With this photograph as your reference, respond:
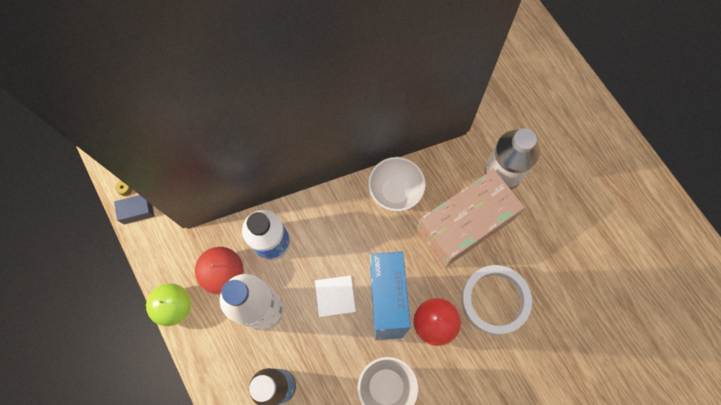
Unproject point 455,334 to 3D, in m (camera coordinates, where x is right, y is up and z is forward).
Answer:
(0.131, -0.182, 0.805)

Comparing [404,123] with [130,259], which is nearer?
[404,123]

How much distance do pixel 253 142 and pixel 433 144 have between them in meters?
0.333

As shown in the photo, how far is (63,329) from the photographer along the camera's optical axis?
1.771 m

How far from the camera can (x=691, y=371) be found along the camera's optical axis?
0.828m

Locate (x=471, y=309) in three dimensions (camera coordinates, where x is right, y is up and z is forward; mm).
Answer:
(159, -153, 835)

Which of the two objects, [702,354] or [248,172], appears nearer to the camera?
[248,172]

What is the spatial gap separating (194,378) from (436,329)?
1.158 feet

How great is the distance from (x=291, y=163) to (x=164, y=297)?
0.849ft

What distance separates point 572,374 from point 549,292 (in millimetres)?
118

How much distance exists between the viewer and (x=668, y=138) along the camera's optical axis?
6.256ft

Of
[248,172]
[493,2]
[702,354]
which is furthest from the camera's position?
[702,354]

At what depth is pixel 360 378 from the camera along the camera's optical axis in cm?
75.5

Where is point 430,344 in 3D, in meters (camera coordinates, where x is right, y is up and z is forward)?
(0.097, -0.197, 0.813)

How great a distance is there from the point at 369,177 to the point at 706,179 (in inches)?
57.60

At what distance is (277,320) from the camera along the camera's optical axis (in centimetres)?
83.7

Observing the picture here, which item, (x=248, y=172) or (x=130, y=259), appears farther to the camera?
(x=130, y=259)

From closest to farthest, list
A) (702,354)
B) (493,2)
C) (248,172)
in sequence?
(493,2) → (248,172) → (702,354)

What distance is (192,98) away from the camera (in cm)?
56.3

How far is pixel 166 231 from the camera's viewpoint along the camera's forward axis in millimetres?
901

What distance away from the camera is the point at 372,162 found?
35.80 inches

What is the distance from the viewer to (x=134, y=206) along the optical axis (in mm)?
887

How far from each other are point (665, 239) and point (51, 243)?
1.729 meters
